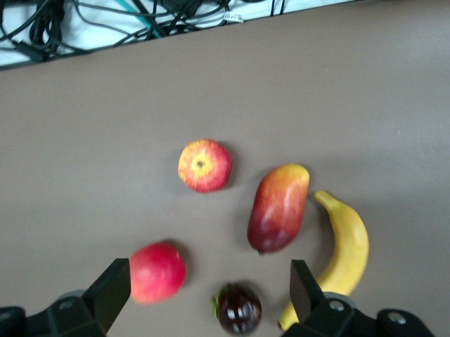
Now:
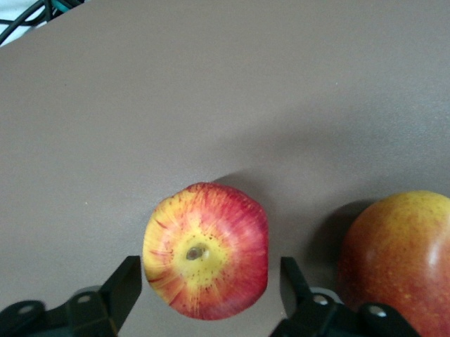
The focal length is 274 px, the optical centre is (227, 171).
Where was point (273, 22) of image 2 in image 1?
[260, 72]
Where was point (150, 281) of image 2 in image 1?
[180, 170]
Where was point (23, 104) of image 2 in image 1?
[124, 79]
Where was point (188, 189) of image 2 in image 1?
[203, 139]
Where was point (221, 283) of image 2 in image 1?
[207, 177]
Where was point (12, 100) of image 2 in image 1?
[118, 76]
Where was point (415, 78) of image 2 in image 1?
[316, 116]
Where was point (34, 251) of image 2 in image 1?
[114, 156]
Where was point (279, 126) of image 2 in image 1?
[250, 123]
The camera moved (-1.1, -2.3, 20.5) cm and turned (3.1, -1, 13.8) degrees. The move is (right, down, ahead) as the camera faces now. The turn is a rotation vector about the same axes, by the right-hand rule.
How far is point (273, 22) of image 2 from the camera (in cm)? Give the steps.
Match in image 1: (260, 72)
Lens distortion: small
With the camera's turn undone = (260, 72) rotated by (-3.1, 1, -13.8) degrees = (242, 83)
Disparity in y = 83 - 22 = 61 px
Pixels from centre = 83 - 171 = -88 px
Depth = (focal length × move down - pixels from centre × move ahead) / disparity = (274 × (-2.3) - (-88) × 20.5) / 61 = (-630.2 - (-1804)) / 61 = 1173.8 / 61 = 19.2 cm
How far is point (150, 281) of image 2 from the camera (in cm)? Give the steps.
Match in image 1: (180, 170)
Lens distortion: small
With the camera's turn undone = (180, 170) rotated by (-3.1, 1, -13.8) degrees = (188, 195)
Disparity in y = 195 - 281 = -86 px
Pixels from centre = 195 - 171 = 24 px
Depth = (focal length × move down - pixels from centre × move ahead) / disparity = (274 × (-2.3) - 24 × 20.5) / (-86) = (-630.2 - 492) / (-86) = -1122.2 / (-86) = 13.0 cm
